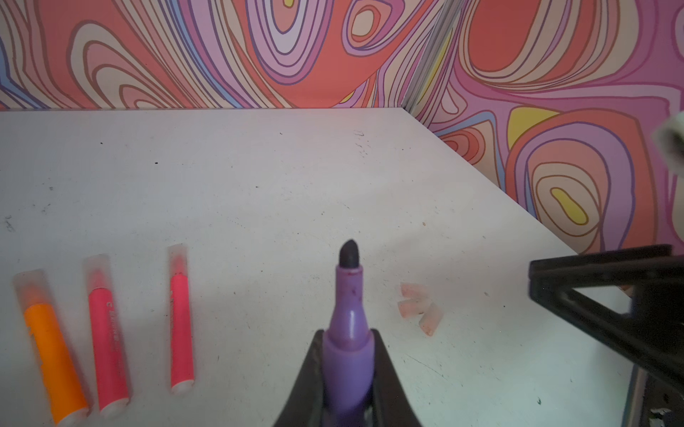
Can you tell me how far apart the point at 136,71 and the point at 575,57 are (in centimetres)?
84.4

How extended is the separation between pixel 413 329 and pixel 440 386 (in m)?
0.056

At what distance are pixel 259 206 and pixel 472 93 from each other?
0.661 metres

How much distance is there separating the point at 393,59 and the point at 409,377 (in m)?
0.722

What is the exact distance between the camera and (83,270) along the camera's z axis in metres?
0.228

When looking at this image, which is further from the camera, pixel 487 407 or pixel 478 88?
pixel 478 88

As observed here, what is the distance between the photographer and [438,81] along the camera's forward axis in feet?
2.461

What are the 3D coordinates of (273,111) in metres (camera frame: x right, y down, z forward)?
(-0.157, -0.207, 0.540)

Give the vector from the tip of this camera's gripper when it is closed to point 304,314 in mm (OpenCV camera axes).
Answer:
(-43, 58, 168)

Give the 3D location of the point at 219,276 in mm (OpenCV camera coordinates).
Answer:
(-137, 69, 264)

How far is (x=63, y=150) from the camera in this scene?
0.312 metres

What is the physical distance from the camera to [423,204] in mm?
464

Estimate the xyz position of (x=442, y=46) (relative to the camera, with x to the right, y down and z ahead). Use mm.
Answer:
(297, -459, 717)

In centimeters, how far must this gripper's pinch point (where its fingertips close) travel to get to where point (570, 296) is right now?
13.0

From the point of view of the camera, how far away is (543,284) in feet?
0.451

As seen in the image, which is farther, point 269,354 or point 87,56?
point 87,56

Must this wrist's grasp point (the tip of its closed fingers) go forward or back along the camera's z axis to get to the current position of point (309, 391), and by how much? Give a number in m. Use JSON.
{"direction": "back", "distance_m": 0.036}

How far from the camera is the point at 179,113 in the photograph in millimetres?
436

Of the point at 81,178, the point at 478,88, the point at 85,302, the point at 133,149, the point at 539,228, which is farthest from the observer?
the point at 478,88

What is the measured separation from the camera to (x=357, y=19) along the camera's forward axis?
1.841 feet

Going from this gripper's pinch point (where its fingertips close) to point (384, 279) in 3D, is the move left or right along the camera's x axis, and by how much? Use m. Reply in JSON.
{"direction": "right", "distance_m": 0.056}

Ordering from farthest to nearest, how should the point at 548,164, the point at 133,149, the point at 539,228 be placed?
the point at 548,164 > the point at 539,228 > the point at 133,149

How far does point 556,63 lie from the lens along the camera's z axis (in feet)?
1.714

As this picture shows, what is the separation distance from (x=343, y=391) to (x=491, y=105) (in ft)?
2.520

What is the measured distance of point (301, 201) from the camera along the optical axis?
37.8 cm

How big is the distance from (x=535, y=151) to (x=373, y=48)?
474 millimetres

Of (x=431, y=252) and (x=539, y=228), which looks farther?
(x=539, y=228)
